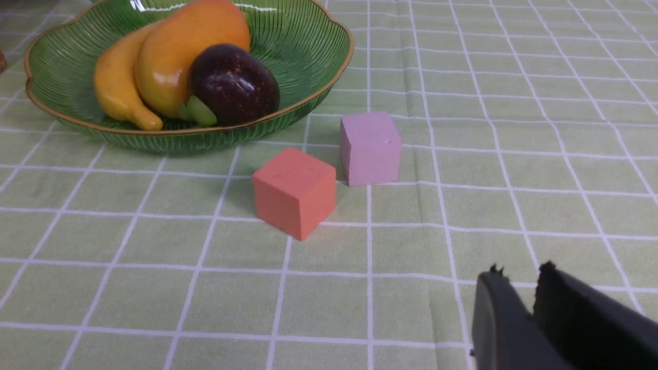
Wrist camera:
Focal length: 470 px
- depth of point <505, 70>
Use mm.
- 435 mm.
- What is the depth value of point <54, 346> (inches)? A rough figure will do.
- 9 in.
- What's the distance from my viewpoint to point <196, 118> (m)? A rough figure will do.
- 0.31 m.
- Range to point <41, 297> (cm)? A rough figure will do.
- 25 cm.
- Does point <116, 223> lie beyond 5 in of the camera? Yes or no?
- Yes.
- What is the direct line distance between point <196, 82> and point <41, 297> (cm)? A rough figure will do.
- 16 cm.
